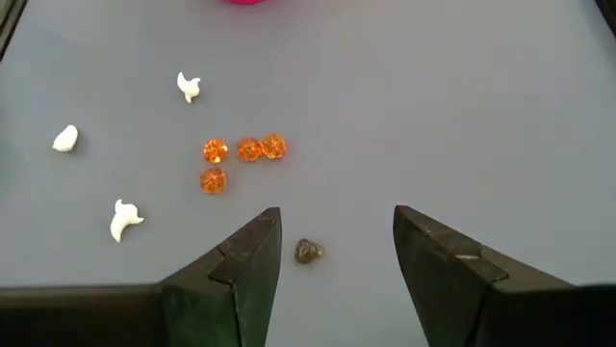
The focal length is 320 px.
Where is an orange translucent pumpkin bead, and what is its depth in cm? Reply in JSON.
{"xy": [213, 176], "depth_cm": 28.2}
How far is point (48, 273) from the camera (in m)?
0.256
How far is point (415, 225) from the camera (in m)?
0.088
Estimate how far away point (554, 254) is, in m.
0.272
